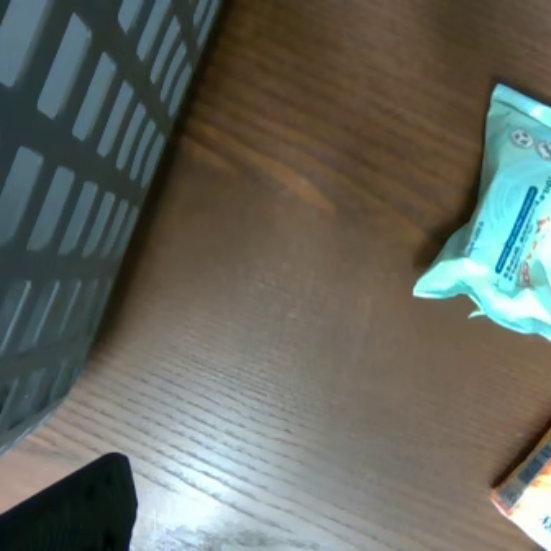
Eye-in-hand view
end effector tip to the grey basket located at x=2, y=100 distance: 109mm
